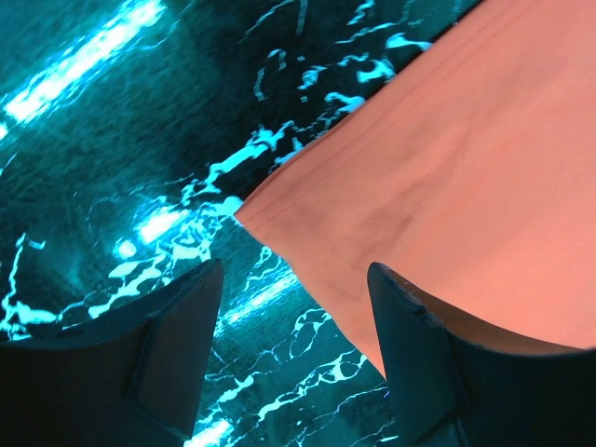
- In the left-right direction, how far is the orange-red t-shirt at pixel (466, 186) from the fingers, in cm?
- Right by 9.9 cm
- How far is the orange-red t-shirt at pixel (466, 186) from me, looking through this camera, in cm?
- 21.2 cm
